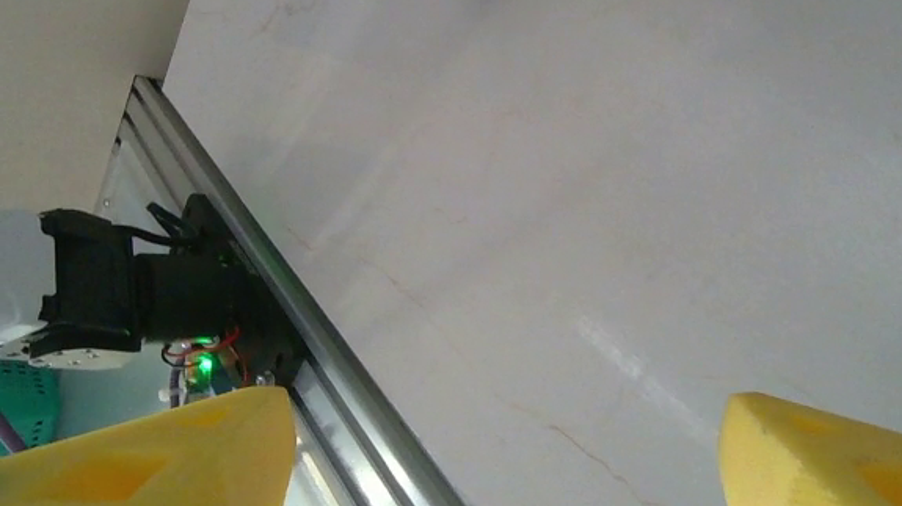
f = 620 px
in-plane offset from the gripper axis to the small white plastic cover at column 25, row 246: left 26.0 cm, down 10.0 cm
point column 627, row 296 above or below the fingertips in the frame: above
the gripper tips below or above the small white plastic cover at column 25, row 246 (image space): below
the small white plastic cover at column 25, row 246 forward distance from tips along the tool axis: 21.3 cm
